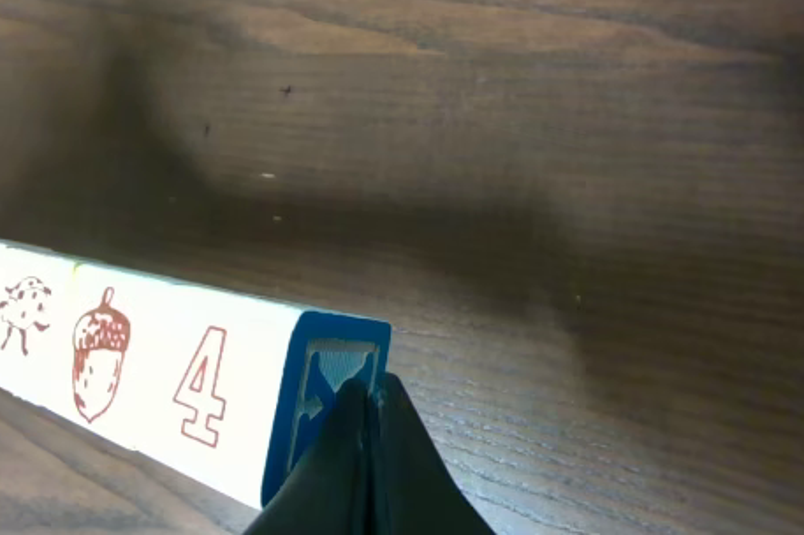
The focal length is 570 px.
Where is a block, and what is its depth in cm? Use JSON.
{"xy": [197, 370], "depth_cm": 9.2}
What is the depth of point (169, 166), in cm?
23.7
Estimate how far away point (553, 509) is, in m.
0.156
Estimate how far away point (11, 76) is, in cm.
29.0
